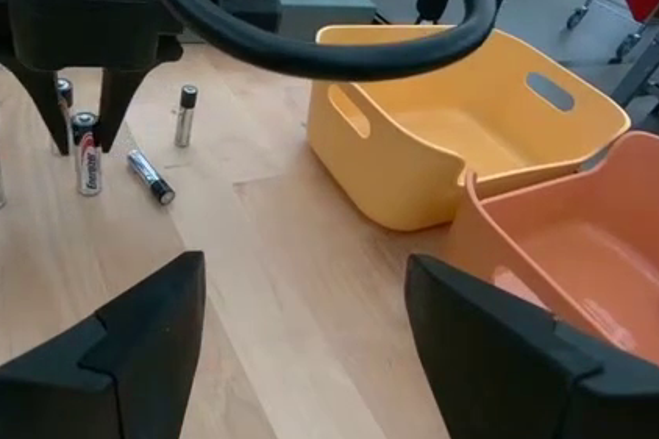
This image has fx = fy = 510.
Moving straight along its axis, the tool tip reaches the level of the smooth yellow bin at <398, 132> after 16.4 centimeters.
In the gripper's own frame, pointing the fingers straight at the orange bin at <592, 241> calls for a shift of 22.0 centimeters to the right and 10.7 centimeters down.
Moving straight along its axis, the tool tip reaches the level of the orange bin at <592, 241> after 21.8 centimeters.
